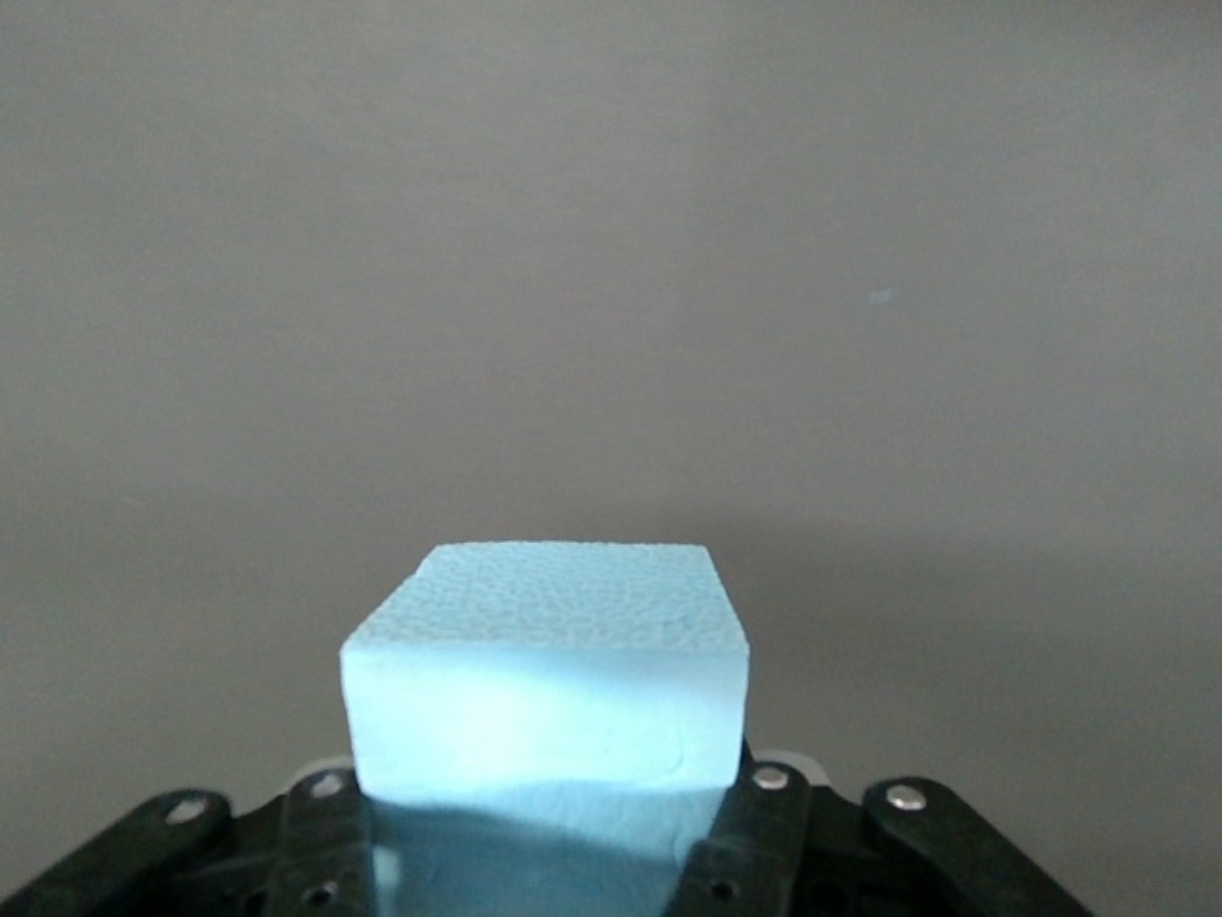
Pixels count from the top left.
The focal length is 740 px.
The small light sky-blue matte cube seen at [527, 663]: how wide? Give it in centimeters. 6.2 centimeters.
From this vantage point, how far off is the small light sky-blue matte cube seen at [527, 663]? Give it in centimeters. 11.7 centimeters.
